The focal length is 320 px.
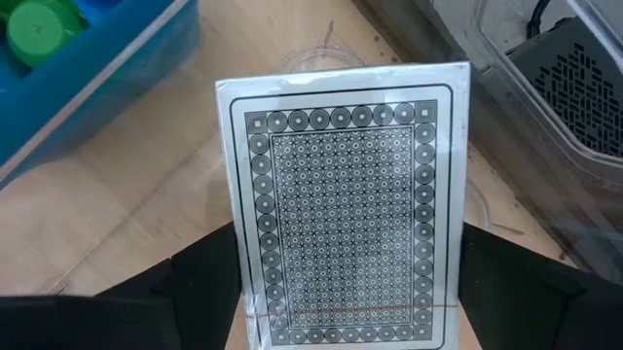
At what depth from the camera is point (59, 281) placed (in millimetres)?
161

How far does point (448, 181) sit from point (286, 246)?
0.160ft

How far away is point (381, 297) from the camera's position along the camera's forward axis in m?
0.10

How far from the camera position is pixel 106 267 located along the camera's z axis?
16.1cm

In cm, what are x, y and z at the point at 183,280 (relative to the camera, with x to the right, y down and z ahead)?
(-2.6, 2.1, 6.4)

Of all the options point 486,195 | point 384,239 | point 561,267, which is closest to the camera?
point 561,267

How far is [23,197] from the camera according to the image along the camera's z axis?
0.16 m

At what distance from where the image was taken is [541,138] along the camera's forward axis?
0.508 ft

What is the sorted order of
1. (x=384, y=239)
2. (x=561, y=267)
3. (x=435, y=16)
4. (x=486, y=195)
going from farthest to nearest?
(x=486, y=195), (x=435, y=16), (x=384, y=239), (x=561, y=267)

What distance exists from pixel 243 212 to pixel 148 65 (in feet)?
0.37

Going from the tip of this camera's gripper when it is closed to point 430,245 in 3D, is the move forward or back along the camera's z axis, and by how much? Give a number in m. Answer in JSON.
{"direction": "back", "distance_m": 0.019}

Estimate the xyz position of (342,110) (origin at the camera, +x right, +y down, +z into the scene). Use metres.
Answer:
(0.008, -0.018, 0.083)

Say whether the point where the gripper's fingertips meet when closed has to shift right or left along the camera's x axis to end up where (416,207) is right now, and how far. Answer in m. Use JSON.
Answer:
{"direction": "right", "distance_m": 0.018}

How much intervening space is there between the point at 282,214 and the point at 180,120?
0.327 feet

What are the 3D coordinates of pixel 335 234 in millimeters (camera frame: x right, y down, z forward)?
(6, 16, 91)

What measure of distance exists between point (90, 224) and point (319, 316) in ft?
0.44

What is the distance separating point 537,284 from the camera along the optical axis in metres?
0.06

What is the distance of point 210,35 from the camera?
0.16 metres

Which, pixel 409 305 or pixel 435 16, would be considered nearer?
pixel 409 305

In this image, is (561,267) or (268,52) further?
(268,52)

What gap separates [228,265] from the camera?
84mm

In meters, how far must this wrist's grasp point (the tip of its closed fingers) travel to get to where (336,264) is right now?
0.02

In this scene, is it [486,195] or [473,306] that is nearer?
[473,306]

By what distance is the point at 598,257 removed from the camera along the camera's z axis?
17.0 centimetres

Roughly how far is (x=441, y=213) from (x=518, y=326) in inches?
1.22

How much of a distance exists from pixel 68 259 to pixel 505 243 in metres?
0.19

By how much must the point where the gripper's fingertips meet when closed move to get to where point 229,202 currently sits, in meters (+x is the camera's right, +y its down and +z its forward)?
(-0.054, -0.006, 0.054)
